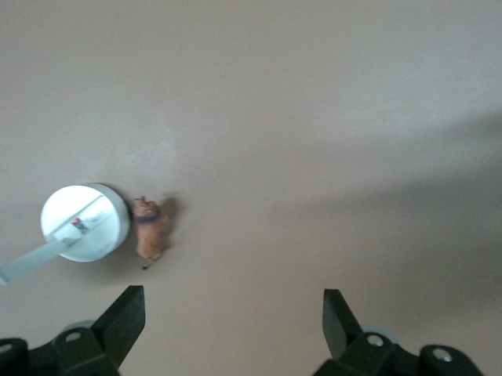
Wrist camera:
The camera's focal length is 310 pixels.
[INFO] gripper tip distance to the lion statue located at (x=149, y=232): 30 cm
